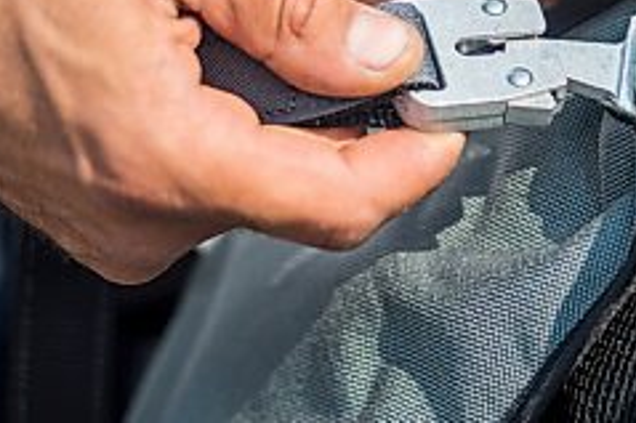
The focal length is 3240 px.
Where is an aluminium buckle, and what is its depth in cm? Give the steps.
Location: (512, 65)
Endpoints: (435, 59), (634, 70)
Size in the image = √((634 - 435)² + (70 - 59)²) = 199 px
Real size ≈ 5.4 cm
Depth = focal length × real size / size in the image = 3240 × 5.4 / 199 = 87.9 cm
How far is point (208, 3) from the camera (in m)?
0.863
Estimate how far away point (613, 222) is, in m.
0.872
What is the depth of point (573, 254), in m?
0.875
